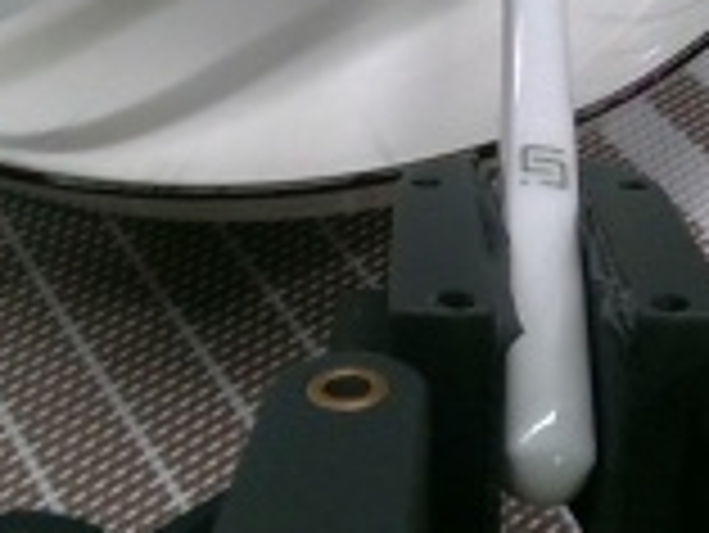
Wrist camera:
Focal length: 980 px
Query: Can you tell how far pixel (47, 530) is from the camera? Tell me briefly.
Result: Roughly 6 centimetres.
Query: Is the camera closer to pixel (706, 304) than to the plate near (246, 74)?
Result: yes
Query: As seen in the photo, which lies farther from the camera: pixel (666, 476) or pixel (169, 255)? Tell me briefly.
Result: That's pixel (169, 255).
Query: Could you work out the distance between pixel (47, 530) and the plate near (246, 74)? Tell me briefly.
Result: Straight line: 10 centimetres.
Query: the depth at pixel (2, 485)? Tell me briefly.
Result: Looks like 13 centimetres.
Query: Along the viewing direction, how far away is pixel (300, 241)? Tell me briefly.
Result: It's roughly 15 centimetres from the lens.
